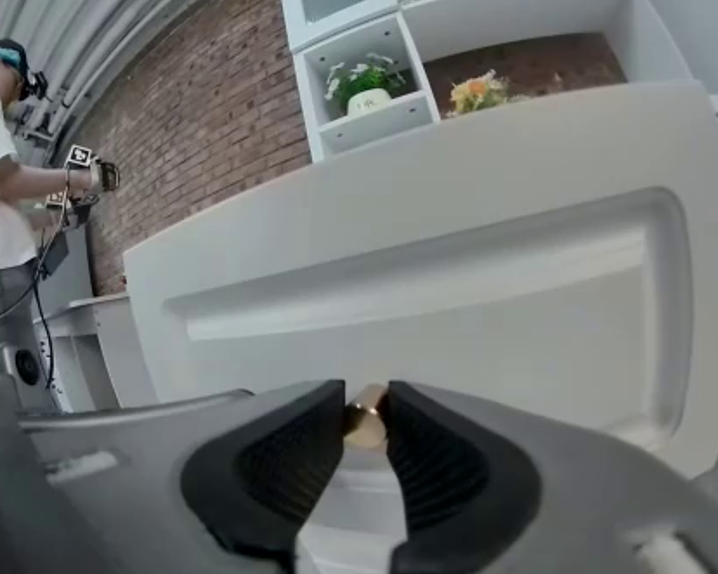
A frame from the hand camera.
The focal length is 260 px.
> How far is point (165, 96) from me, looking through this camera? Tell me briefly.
Approximately 105.7 cm.
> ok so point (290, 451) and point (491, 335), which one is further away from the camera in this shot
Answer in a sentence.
I think point (491, 335).
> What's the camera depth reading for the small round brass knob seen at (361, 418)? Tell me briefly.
About 10.1 cm.
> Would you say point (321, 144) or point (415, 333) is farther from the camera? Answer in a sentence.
Point (321, 144) sits farther back.
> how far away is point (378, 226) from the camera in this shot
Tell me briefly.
10.9 cm or so.
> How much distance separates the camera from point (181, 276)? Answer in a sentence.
Its depth is about 14.2 cm.
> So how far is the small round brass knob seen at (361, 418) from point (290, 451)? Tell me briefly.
Around 3.4 cm, point to point.
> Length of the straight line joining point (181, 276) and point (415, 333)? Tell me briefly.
~13.7 cm
